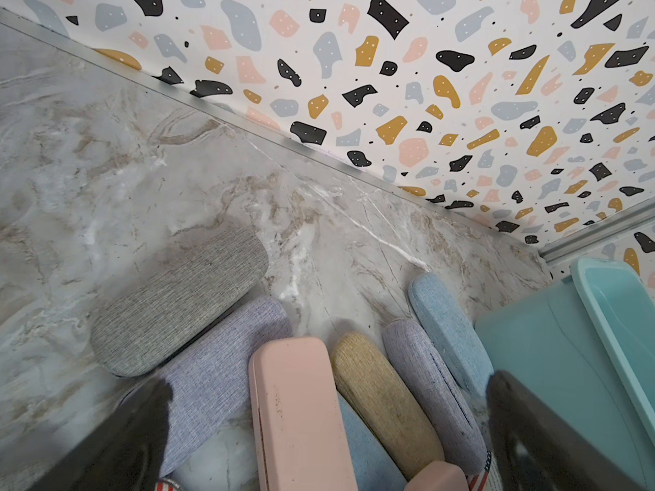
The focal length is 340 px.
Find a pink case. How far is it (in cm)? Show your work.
Position in the image: (299, 432)
Edges: (253, 422), (340, 412)
Apparent size = sqrt((340 - 253)^2 + (422 - 412)^2) = 88 px
Real size ≈ 7.2 cm
Distance = focal length * real size / apparent size = 340 * 7.2 / 88 = 27.8 cm
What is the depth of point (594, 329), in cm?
37.1
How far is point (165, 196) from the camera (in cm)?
35.0
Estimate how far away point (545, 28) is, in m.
0.401
